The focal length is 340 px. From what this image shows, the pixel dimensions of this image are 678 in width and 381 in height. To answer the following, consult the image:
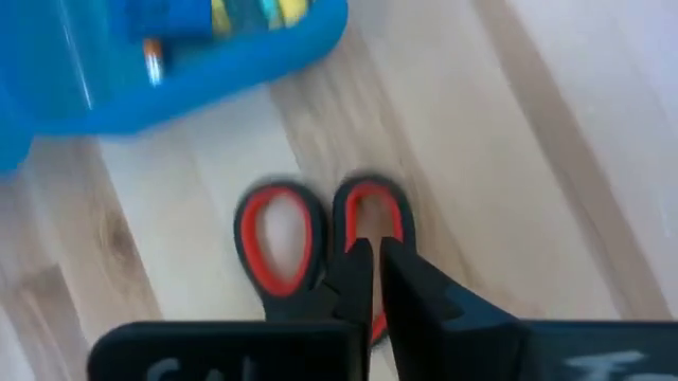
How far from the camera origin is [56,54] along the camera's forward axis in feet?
0.507

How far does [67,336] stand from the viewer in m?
0.172

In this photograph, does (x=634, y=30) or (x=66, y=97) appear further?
(x=66, y=97)

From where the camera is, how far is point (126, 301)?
0.544 ft

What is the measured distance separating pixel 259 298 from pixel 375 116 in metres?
0.095

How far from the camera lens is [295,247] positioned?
0.488 ft

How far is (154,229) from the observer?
163mm

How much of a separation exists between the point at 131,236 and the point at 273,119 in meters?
0.091

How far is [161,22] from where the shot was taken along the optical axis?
0.146 meters

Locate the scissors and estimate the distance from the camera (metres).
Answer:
(319, 238), 0.135 metres

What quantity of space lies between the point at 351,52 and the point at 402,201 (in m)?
0.068

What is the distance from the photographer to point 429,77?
14.1 centimetres

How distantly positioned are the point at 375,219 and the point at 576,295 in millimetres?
83

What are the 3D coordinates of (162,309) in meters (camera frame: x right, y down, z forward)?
(-0.086, 0.055, 0.162)

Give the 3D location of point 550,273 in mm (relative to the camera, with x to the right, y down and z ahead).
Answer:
(81, 31, 133)

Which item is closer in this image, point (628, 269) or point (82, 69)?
point (628, 269)

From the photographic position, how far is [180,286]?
16.1cm
